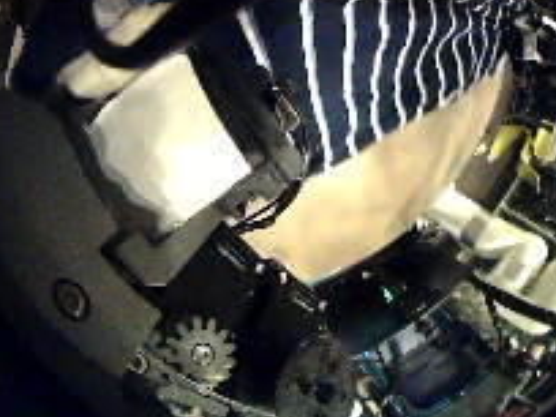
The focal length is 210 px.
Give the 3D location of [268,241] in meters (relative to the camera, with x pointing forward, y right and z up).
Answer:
(0.284, -0.013, -0.042)

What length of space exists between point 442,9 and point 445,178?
1.004ft

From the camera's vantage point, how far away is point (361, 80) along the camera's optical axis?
0.163m

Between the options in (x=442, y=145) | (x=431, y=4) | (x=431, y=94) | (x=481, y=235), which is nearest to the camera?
(x=431, y=4)

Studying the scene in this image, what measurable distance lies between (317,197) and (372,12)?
0.217 meters

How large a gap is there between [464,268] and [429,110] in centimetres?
44.2

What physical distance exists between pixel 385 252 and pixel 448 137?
35.4 cm

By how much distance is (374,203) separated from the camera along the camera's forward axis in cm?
29.3

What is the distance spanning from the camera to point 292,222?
0.271 m

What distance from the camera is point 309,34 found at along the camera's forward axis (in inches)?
4.96

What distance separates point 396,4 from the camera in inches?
4.35

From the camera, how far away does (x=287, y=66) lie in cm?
14.2

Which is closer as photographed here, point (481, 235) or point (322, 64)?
point (322, 64)

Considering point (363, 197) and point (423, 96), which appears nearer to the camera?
point (423, 96)

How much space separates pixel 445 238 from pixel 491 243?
118.26 inches

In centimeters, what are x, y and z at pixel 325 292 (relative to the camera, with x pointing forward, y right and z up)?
(56.1, 11.4, -23.1)

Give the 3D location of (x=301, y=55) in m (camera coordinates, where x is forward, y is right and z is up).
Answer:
(0.138, 0.015, 0.124)

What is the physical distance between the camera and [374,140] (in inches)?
8.58

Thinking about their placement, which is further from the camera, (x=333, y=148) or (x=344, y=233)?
(x=344, y=233)

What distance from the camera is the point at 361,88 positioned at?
17.0 centimetres

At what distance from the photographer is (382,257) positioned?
0.534m

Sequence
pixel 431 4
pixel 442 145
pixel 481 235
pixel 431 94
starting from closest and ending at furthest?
pixel 431 4 < pixel 431 94 < pixel 442 145 < pixel 481 235

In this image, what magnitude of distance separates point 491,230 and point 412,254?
0.244m
